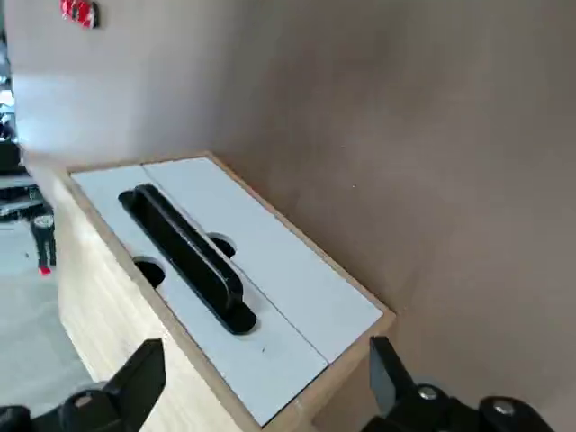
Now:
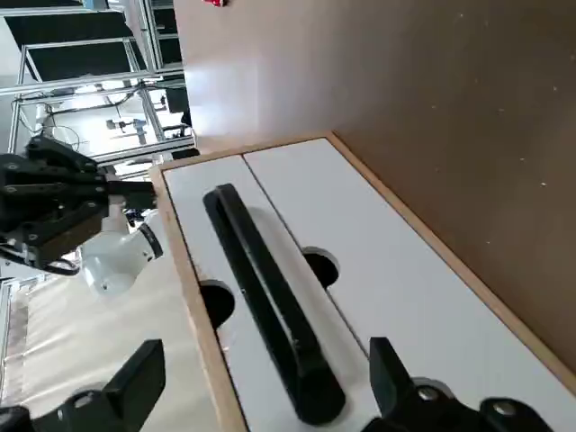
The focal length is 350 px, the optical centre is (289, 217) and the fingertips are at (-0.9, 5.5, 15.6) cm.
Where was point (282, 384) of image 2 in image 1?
[214, 315]
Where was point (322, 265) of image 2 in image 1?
[222, 245]
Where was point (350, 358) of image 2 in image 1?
[254, 297]
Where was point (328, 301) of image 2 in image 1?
[233, 265]
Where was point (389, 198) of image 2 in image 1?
[261, 201]
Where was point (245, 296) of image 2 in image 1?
[172, 264]
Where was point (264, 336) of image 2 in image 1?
[194, 288]
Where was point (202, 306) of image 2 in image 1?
[140, 272]
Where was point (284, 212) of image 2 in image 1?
[188, 209]
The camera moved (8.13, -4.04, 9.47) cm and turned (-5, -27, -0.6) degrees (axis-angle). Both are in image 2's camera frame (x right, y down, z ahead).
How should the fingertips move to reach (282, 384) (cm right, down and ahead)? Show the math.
In image 1: (214, 315)
Lens distortion: small
With the camera's turn undone = (214, 315) rotated by (5, 27, 0.6) degrees = (381, 283)
Disparity in y = 283 - 384 = -101 px
Pixels from centre = 283 - 217 = 66 px
Depth = (focal length × move down - pixels from centre × move ahead) / disparity = (350 × (-4.04) - 66 × 9.47) / (-101) = (-1414 - 625.02) / (-101) = -2039.02 / (-101) = 20.2 cm
Right of the camera = (x - centre x) × depth / focal length = (282 - 289) × 20.2 / 350 = -0.4 cm
Down from the camera = (y - centre y) × depth / focal length = (384 - 217) × 20.2 / 350 = 9.6 cm
Offset = (right, down, depth) - fingertips = (-0.4, 9.6, 20.2) - (-0.9, 5.5, 15.6) = (0.5, 4.1, 4.6) cm
If I closed now, would that point be between the fingertips? no
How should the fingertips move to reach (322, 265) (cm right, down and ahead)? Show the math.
In image 1: (222, 245)
Lens distortion: small
With the camera's turn undone = (222, 245) rotated by (5, 27, 0.6) degrees = (390, 214)
Disparity in x = 390 - 322 = 68 px
Pixels from centre = 390 - 289 = 101 px
Depth = (focal length × move right - pixels from centre × move ahead) / disparity = (350 × 8.13 - 101 × 9.47) / 68 = (2845.5 - 956.47) / 68 = 1889.03 / 68 = 27.8 cm
Right of the camera = (x - centre x) × depth / focal length = (322 - 289) × 27.8 / 350 = 2.6 cm
Down from the camera = (y - centre y) × depth / focal length = (265 - 217) × 27.8 / 350 = 3.8 cm
Offset = (right, down, depth) - fingertips = (2.6, 3.8, 27.8) - (-0.9, 5.5, 15.6) = (3.5, -1.7, 12.2) cm
If I closed now, would that point be between the fingertips? no
